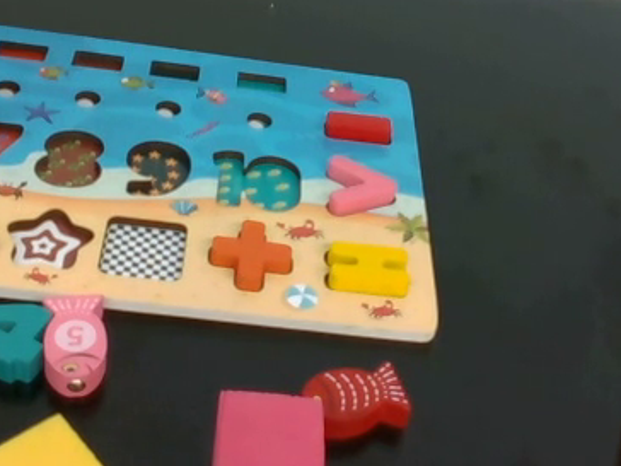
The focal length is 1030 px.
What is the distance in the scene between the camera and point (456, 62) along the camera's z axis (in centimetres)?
51.6

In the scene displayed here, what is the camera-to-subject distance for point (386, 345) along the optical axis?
368 millimetres

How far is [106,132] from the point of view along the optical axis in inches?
16.43

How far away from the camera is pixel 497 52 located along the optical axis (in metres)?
0.530

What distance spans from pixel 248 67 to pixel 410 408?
193 millimetres

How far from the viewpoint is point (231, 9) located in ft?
1.713

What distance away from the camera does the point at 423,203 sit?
16.62 inches

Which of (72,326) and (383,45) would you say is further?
(383,45)

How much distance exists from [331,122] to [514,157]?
0.086 m

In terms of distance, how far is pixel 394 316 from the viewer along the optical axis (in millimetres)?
371

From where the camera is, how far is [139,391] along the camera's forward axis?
0.338m

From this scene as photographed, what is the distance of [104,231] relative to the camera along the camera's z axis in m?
0.377

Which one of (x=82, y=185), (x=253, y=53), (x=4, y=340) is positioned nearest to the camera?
(x=4, y=340)

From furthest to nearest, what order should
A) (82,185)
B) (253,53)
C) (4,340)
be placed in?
(253,53), (82,185), (4,340)

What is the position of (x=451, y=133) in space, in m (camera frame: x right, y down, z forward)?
(0.064, -0.045, 0.469)

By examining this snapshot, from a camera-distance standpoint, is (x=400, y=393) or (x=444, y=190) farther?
(x=444, y=190)

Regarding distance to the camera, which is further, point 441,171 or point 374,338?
point 441,171

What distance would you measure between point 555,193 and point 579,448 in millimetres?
135

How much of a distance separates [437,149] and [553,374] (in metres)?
0.126

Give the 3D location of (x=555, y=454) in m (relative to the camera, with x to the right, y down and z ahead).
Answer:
(0.080, 0.073, 0.346)

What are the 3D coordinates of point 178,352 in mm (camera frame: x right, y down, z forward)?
(-45, 41, 351)

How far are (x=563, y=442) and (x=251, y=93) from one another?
20.2 cm

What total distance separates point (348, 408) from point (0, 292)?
0.411 ft
